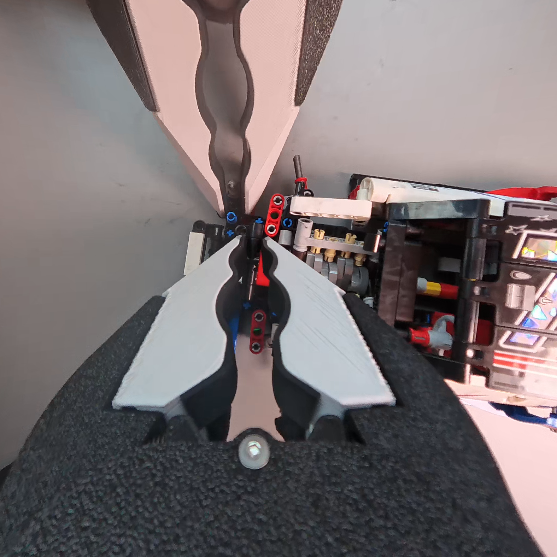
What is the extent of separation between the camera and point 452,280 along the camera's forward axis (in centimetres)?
14.2

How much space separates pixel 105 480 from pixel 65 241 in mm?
178

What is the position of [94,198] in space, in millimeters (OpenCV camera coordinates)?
(-121, -53, 174)

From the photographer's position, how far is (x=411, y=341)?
0.436 ft

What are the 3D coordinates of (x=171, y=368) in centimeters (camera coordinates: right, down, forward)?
(-2.7, 2.2, 7.0)

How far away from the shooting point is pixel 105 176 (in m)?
0.17

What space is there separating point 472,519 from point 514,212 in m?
0.11

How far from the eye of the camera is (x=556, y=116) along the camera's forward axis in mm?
189

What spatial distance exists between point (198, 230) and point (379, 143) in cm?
12.7

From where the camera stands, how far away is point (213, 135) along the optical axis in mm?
132

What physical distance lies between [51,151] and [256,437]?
8.63 inches

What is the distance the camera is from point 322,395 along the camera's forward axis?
0.222ft

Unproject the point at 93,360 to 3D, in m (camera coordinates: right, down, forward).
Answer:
(-0.048, 0.021, 0.070)

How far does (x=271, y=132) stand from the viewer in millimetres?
129

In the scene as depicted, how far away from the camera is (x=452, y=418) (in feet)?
0.21

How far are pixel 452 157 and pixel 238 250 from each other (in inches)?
6.13

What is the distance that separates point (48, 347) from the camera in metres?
0.17

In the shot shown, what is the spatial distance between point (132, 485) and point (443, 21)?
275 mm
